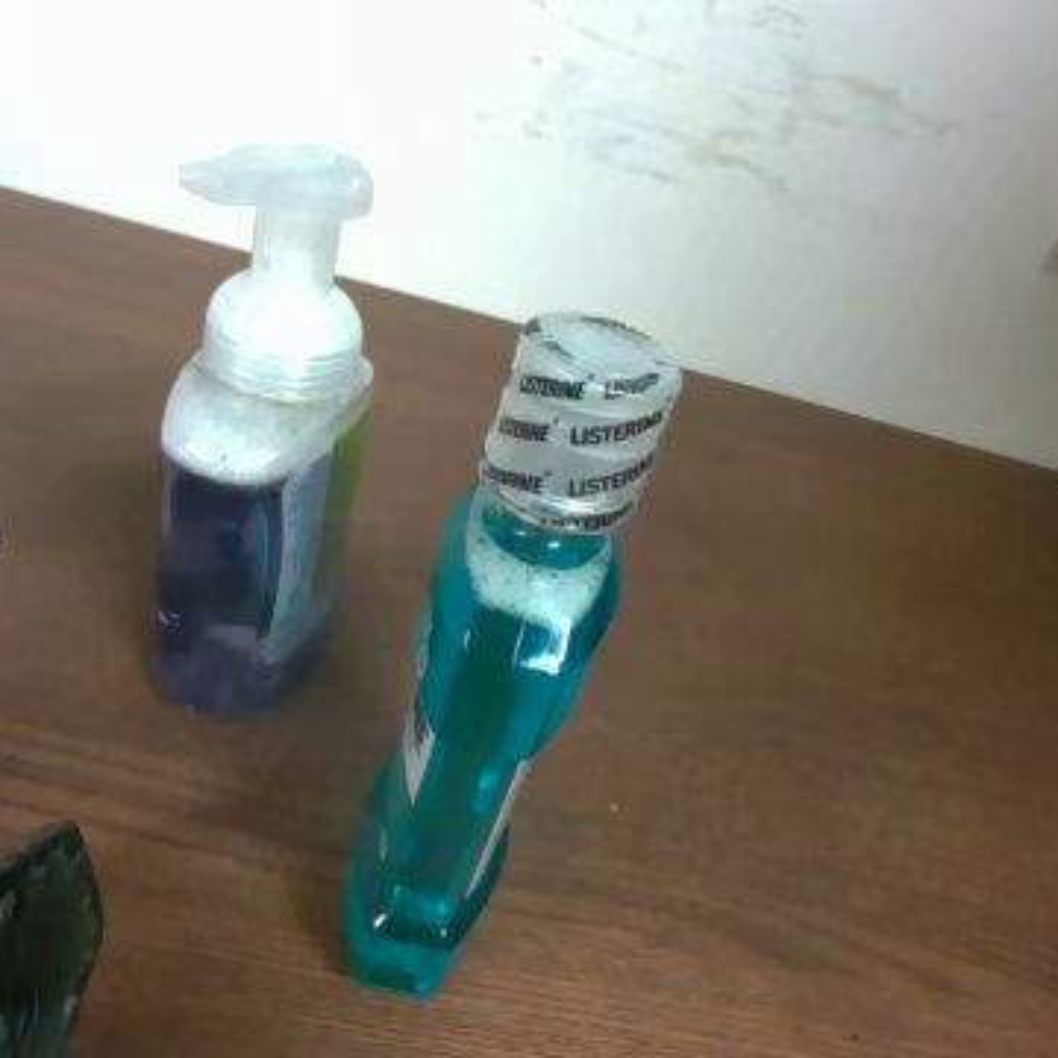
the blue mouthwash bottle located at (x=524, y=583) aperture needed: 4 cm
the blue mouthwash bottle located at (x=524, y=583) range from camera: 18 cm
